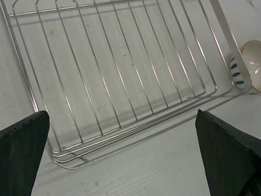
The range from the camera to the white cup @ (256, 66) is 21.0 inches.
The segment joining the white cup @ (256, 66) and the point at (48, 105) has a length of 17.0 inches.
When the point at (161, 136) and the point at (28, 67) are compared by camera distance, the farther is the point at (161, 136).
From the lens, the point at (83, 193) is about 13.9 inches away.
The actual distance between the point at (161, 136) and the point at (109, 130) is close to 3.7 inches.
